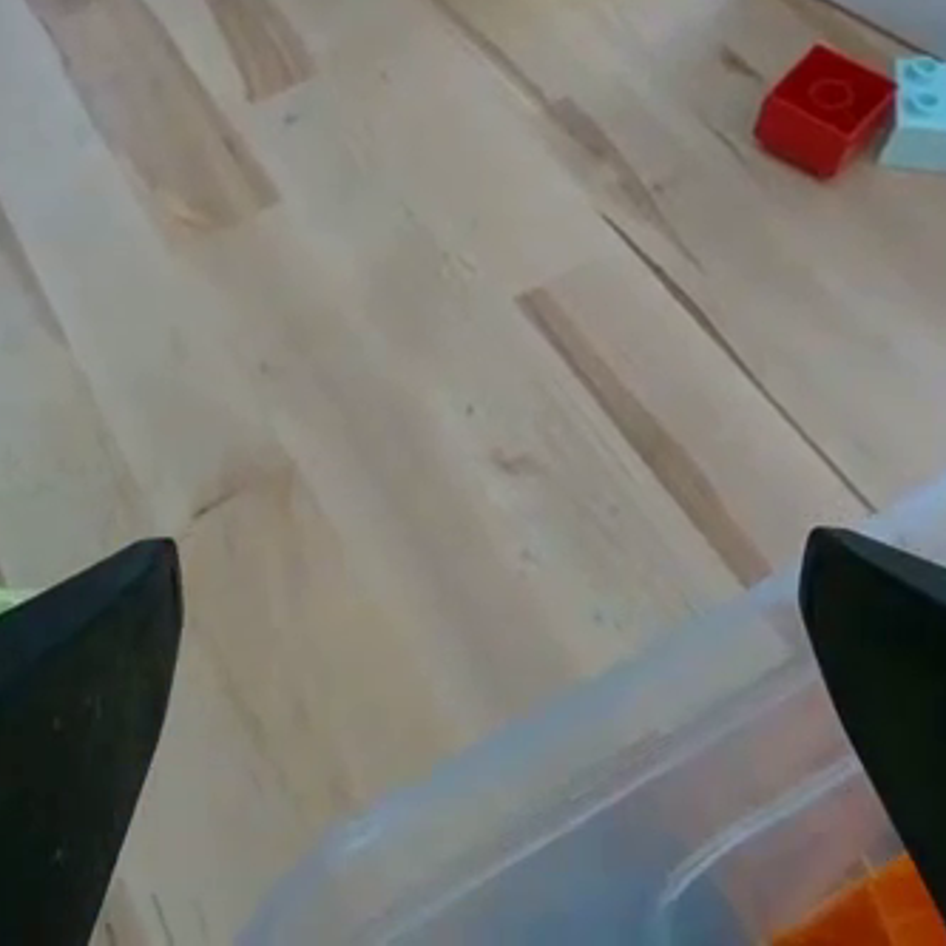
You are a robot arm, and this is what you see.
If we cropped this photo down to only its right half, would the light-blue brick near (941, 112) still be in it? yes
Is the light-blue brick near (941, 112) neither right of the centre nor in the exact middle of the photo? no
